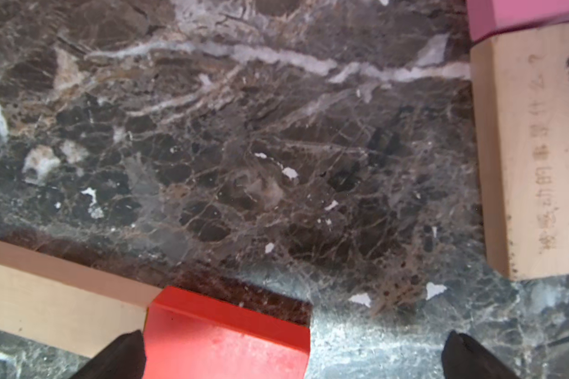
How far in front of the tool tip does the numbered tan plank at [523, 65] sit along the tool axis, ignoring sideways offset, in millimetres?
38 mm along the approach axis.

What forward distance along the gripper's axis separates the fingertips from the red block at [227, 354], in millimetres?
The red block at [227, 354] is 5 mm ahead.

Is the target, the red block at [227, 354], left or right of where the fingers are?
For the red block at [227, 354], it's left.

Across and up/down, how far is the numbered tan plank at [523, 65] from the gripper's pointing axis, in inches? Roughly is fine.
Move 3 in right and 3 in up.

